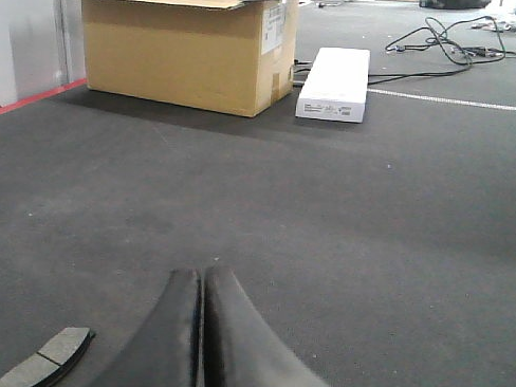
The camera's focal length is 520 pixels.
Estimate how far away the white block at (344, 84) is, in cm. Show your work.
Real size ≈ 13.6 cm
Edge pixels: (306, 81), (366, 86)
Apparent size = √((366 - 306)² + (86 - 81)²) = 60 px
Distance from the camera = focal length × real size / apparent size = 520 × 13.6 / 60 = 117.9 cm
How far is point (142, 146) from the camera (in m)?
0.985
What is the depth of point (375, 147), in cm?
99.2
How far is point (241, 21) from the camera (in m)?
1.066
